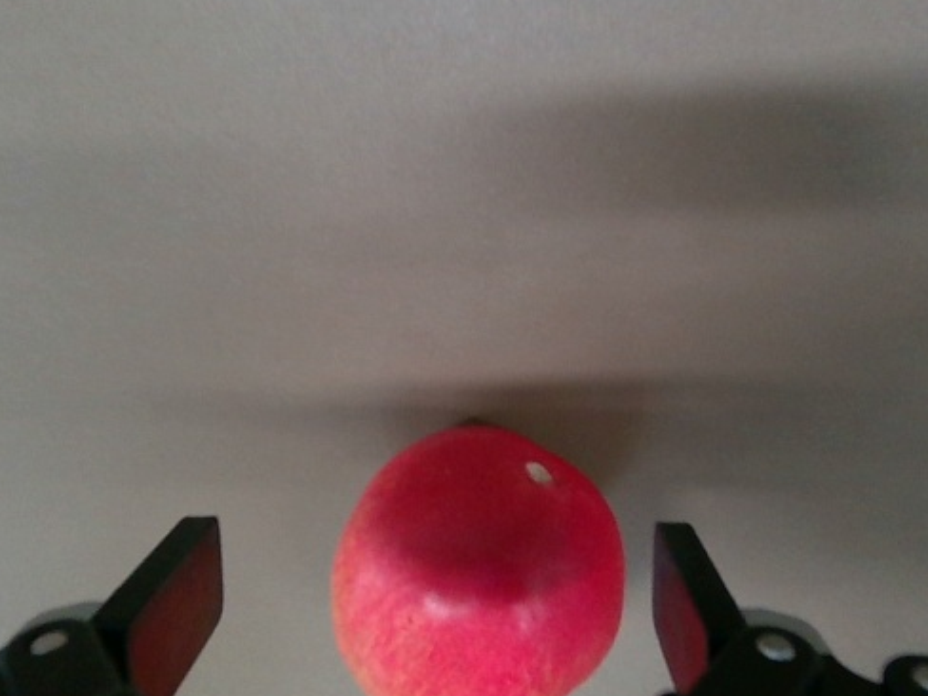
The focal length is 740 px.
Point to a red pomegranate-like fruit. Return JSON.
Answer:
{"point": [478, 592]}
